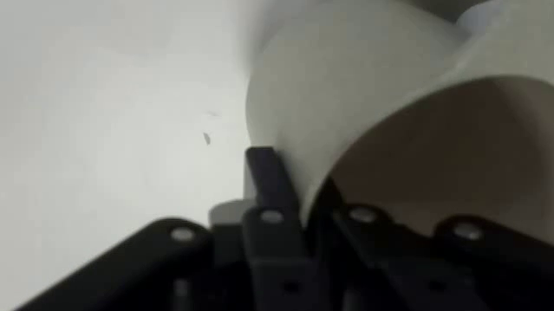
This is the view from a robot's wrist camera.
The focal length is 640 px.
The range from the camera to the spot at pixel (322, 95) is 6.0 inches.
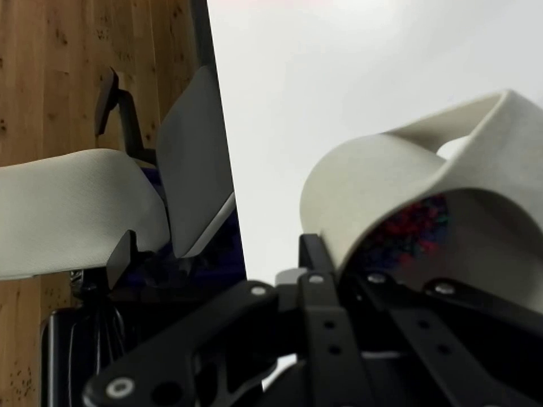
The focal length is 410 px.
The range from the camera to the spot at pixel (66, 122) is 86.8 inches.
